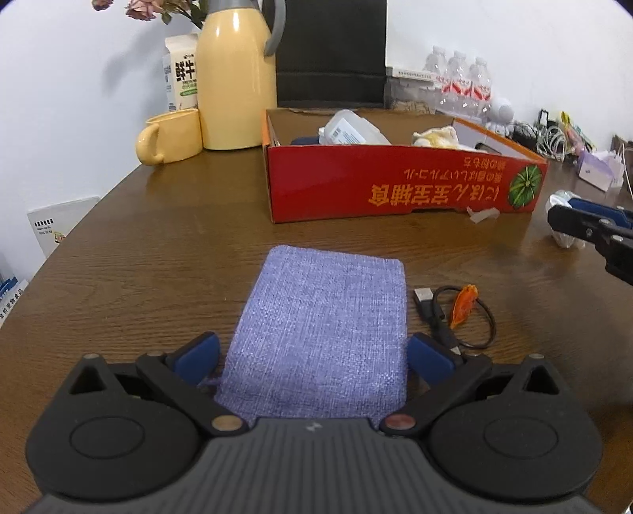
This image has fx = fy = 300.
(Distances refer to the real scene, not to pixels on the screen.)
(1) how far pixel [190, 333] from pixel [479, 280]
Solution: approximately 205 millimetres
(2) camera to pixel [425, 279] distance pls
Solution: approximately 201 millimetres
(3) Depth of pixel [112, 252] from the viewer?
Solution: approximately 231 millimetres
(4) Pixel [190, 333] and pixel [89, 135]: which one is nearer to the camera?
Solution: pixel [190, 333]
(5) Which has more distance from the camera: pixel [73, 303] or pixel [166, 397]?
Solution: pixel [73, 303]
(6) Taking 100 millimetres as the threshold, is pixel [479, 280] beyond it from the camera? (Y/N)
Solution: Y
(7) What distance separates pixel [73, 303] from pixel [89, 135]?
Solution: approximately 753 millimetres
